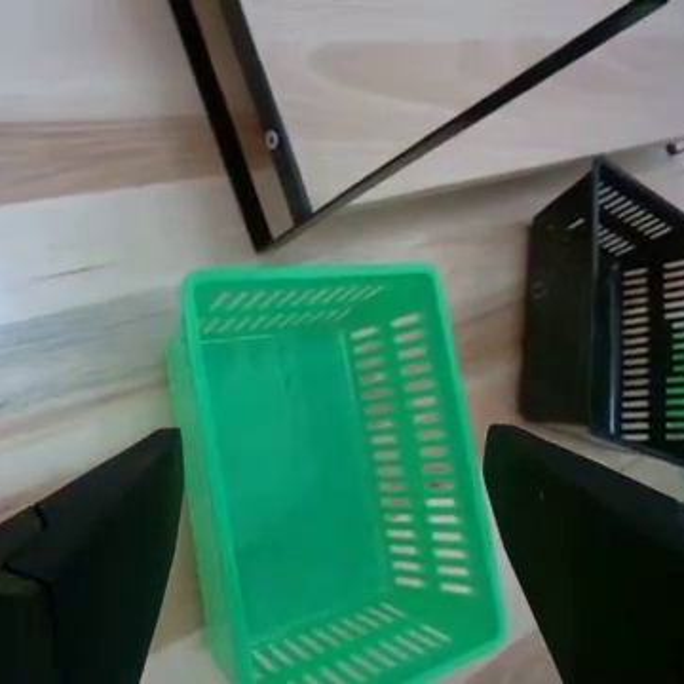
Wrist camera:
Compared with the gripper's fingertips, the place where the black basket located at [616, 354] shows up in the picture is higher.
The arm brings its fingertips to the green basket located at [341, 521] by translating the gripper 1.8 centimetres to the right, 11.4 centimetres down and 13.9 centimetres forward.
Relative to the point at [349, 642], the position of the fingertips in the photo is higher.
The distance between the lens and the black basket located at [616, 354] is 39.4 centimetres.
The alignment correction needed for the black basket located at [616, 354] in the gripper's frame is 20.7 centimetres to the right and 8.3 centimetres down.
